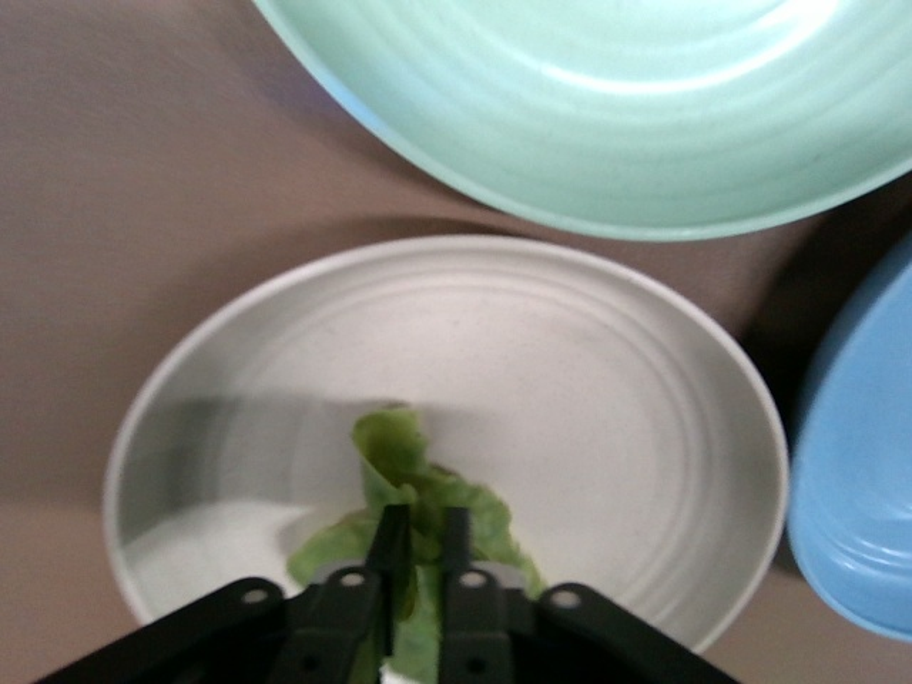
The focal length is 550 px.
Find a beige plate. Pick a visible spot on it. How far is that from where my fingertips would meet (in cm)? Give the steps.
Where the fingertips would meet: pixel (425, 556), depth ≈ 16.4 cm
Beige plate: pixel (613, 371), depth ≈ 15.9 cm
Forward = object depth − fingertip depth = 15.9 − 16.4 = -0.5 cm
Right of the fingertips ≈ 5.4 cm
Down from the fingertips ≈ -5.6 cm
Total distance = √(forward² + right² + down²) = √((-0.5)² + 5.4² + (-5.6)²) = 7.8 cm
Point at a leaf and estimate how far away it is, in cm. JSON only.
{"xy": [413, 478], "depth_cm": 16.2}
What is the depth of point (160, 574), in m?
0.166
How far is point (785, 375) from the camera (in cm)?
17.3
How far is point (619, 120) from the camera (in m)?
0.126
